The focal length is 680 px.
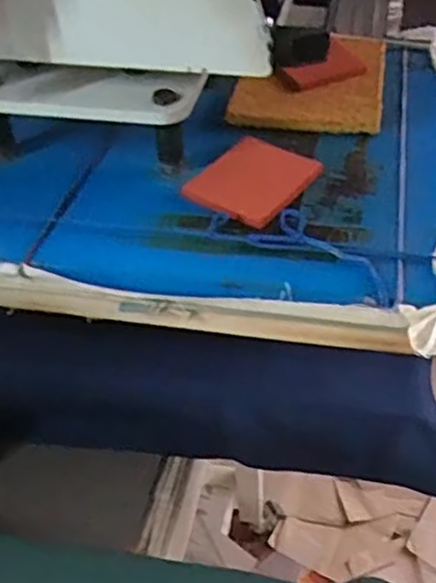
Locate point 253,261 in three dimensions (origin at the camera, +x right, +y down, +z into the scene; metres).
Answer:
(0.025, -0.021, 0.478)

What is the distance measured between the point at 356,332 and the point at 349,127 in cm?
20.9

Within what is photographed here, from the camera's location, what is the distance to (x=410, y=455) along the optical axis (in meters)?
0.569

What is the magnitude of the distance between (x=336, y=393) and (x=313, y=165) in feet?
0.613

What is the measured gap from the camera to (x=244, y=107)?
1.996 ft

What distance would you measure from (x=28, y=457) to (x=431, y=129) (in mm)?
466

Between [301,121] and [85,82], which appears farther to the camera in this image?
[301,121]

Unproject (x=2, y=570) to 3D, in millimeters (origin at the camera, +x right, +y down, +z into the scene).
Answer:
(-140, 182, 464)

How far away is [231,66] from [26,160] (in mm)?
199

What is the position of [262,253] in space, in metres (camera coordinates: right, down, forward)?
(0.032, -0.027, 0.482)

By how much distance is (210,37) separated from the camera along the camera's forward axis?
0.473 m

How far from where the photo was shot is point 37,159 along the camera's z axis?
572 mm

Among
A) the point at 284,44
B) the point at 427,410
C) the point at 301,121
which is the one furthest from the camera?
the point at 301,121

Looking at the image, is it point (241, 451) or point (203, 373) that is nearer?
point (203, 373)

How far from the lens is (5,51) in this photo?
1.690 ft

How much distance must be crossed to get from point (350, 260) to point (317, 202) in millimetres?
74

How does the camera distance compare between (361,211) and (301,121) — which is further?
(301,121)

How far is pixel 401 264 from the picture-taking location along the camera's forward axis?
46.3cm

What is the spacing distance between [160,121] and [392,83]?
10.54 inches

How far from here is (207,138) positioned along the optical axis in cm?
59.4

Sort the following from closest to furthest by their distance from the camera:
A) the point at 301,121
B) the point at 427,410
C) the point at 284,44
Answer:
the point at 284,44, the point at 427,410, the point at 301,121

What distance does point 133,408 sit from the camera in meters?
0.601

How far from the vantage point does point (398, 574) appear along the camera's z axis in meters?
1.347
